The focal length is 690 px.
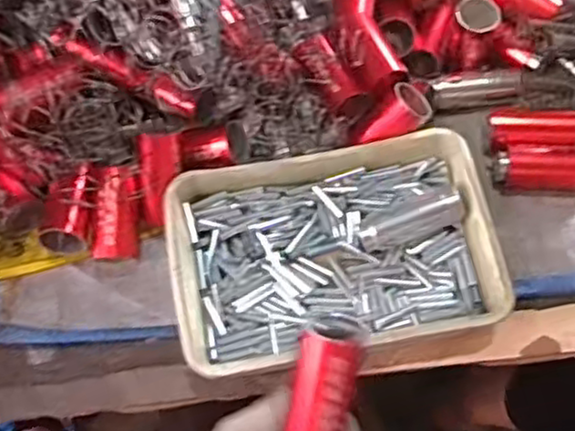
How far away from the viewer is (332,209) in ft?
1.548

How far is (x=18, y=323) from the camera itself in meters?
0.461

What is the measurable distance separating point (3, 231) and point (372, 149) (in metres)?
0.246

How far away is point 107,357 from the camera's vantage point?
450mm

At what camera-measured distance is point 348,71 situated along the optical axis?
47.5 centimetres

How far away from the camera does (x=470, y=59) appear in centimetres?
51.3

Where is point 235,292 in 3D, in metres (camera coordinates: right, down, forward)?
(-0.033, 0.050, 0.450)

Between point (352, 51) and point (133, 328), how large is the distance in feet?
0.766

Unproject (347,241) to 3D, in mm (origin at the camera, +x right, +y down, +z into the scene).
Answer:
(42, 19, 466)

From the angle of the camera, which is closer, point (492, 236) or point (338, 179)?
point (492, 236)

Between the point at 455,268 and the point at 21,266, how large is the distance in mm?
294

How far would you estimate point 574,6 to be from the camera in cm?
50.4

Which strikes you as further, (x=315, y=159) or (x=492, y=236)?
(x=315, y=159)

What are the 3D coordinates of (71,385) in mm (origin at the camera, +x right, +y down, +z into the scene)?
(-137, 110, 446)

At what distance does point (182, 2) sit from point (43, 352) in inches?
9.85

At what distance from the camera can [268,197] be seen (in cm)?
47.6

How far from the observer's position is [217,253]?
1.507 ft

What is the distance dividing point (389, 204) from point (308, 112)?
3.57 inches

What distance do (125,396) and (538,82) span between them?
370mm

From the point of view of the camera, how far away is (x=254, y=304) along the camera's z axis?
44.8cm
